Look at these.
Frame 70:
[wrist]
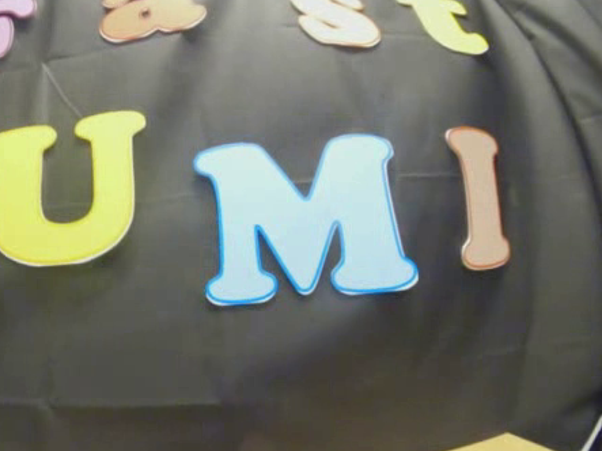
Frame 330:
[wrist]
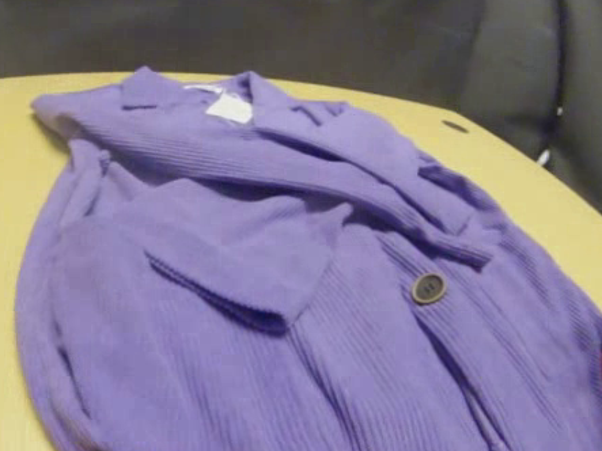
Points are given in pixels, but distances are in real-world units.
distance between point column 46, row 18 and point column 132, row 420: 80.4 centimetres
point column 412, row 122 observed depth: 78.1 centimetres
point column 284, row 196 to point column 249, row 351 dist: 14.8 centimetres
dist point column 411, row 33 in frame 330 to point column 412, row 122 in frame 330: 29.7 centimetres
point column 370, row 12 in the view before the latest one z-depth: 108.0 centimetres
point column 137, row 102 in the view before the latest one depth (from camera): 87.6 centimetres
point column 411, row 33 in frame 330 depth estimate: 88.3 centimetres
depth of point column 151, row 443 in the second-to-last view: 67.1 centimetres
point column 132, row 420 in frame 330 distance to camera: 15.2 centimetres
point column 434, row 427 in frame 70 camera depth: 82.0 centimetres
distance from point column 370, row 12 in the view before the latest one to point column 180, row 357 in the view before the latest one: 109.6 centimetres
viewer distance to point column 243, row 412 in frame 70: 72.5 centimetres
